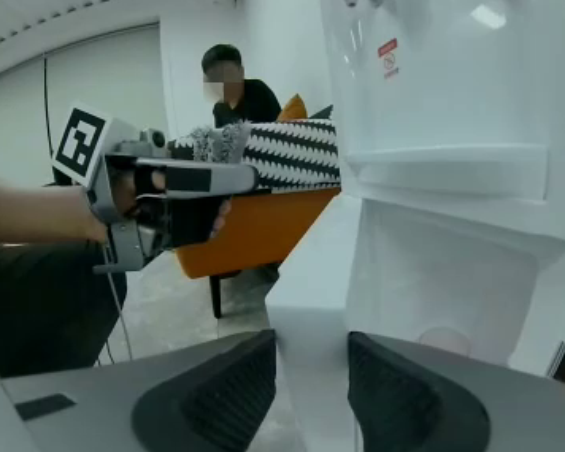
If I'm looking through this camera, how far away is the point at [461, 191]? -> about 0.151 metres
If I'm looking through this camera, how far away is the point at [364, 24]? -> about 0.243 metres
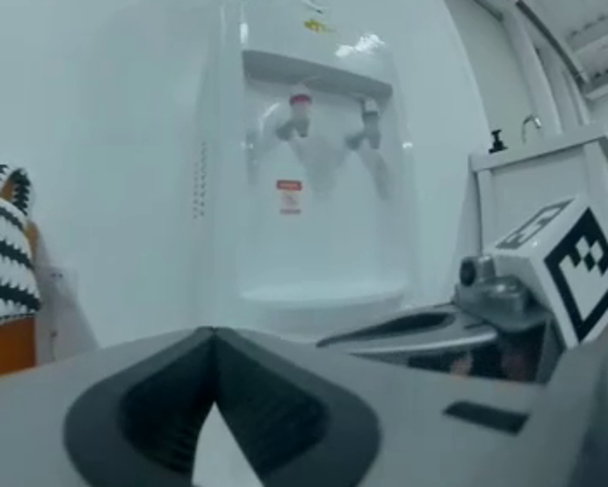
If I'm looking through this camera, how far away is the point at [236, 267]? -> about 0.263 metres
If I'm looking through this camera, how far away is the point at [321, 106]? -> about 0.351 metres
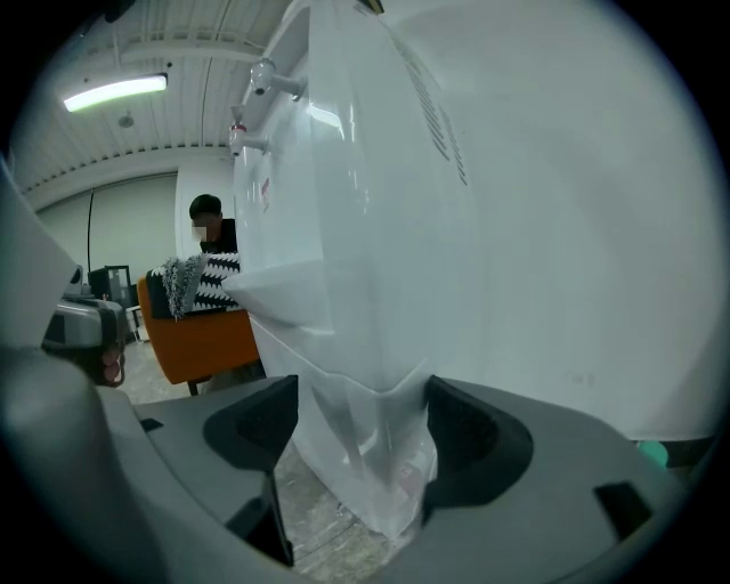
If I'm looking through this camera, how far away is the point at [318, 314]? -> about 0.087 metres
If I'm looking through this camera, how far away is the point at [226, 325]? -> about 0.503 metres
